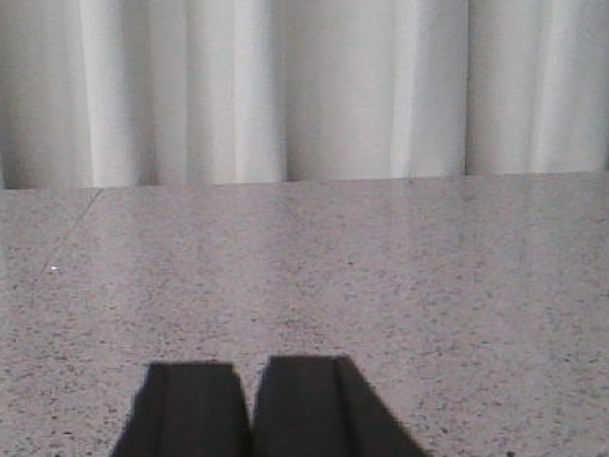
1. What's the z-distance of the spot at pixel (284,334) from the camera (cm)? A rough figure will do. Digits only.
42
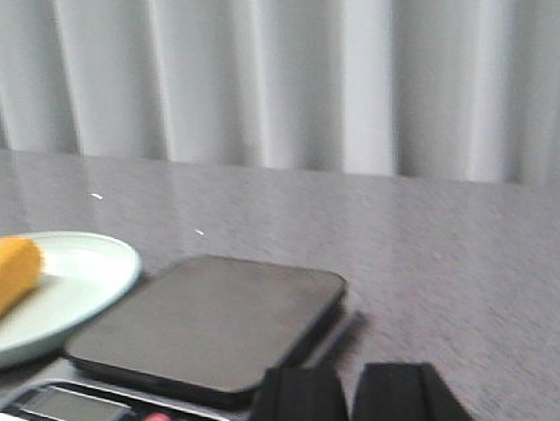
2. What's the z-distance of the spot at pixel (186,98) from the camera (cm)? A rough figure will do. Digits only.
86
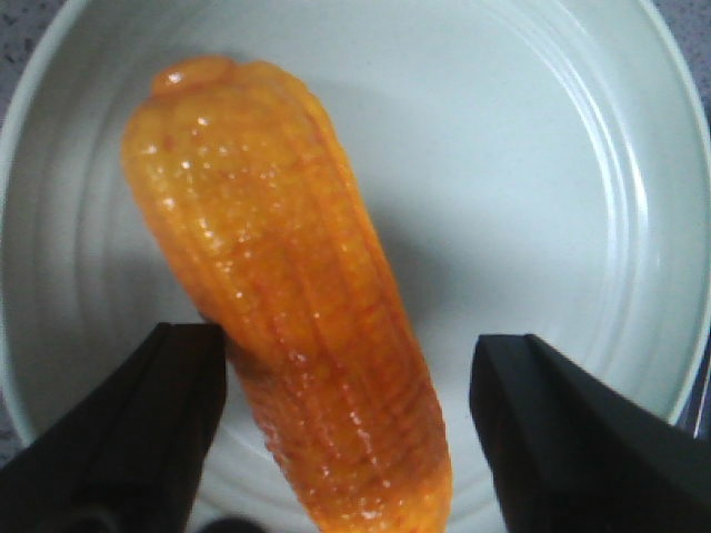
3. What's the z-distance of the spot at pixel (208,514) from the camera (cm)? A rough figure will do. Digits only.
14
